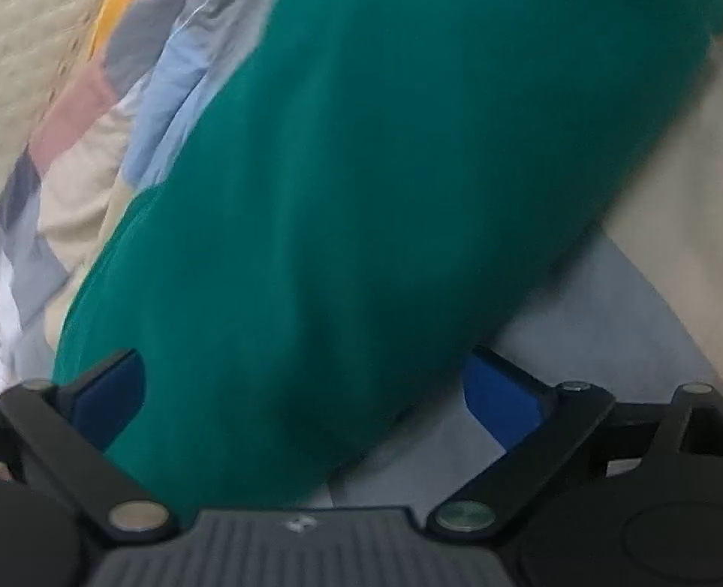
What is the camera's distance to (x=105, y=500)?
61 mm

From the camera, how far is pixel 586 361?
0.509 ft

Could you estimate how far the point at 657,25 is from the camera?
0.391 feet

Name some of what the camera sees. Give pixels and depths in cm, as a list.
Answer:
- grey fabric (595, 314): 15.7 cm

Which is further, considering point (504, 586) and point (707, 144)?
point (707, 144)

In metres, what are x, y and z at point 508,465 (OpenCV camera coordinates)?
(0.021, 0.024, 0.074)

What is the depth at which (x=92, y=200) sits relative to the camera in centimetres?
65.6

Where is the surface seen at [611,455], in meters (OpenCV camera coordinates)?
(0.043, 0.029, 0.087)

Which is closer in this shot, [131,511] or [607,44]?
[131,511]

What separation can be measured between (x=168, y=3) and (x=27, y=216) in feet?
1.419

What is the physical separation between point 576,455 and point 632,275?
0.301 feet

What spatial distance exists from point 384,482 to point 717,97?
17.3cm

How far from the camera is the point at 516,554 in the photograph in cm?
5.6

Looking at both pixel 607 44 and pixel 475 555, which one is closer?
pixel 475 555

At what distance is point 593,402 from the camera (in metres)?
0.090

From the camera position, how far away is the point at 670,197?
0.145 metres

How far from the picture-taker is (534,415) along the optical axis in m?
0.101
